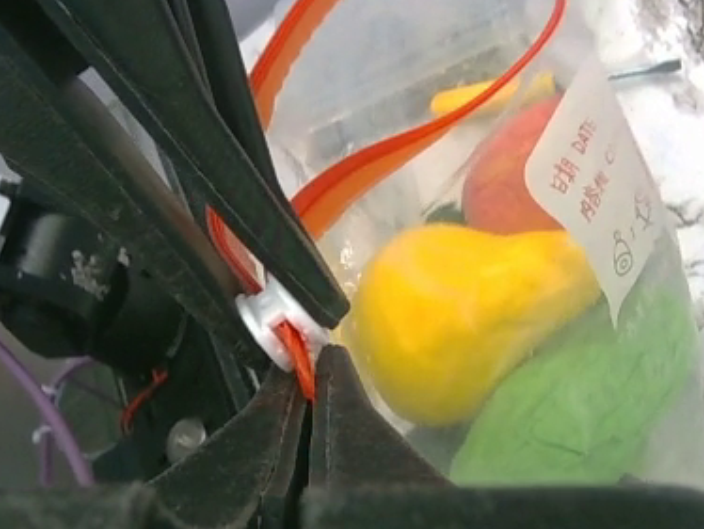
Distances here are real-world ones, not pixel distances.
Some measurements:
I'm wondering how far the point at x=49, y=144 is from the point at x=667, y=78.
38.2 centimeters
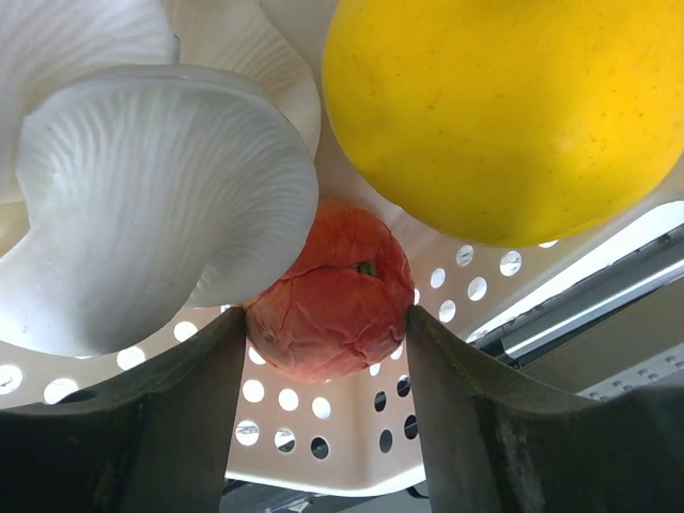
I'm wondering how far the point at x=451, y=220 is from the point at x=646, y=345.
21.2 centimeters
